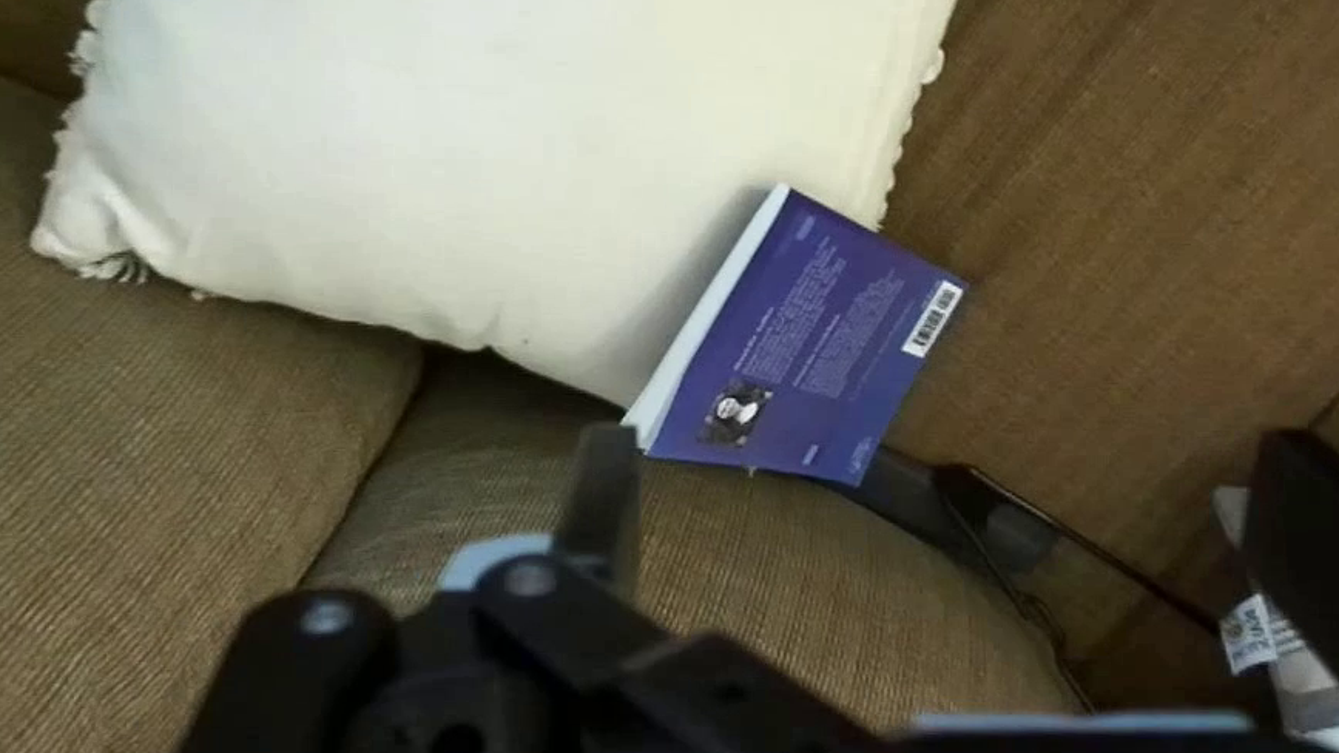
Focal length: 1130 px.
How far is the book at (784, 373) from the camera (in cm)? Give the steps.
Physical span ≈ 15.5 cm
Endpoints: (733, 466), (865, 227)
Apparent span = √((865 − 733)² + (466 − 227)²) = 273 px
Depth = focal length × physical span / apparent span = 1130 × 15.5 / 273 = 64.2 cm
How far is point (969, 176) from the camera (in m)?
0.695
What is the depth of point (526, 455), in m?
0.650
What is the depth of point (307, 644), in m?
0.102
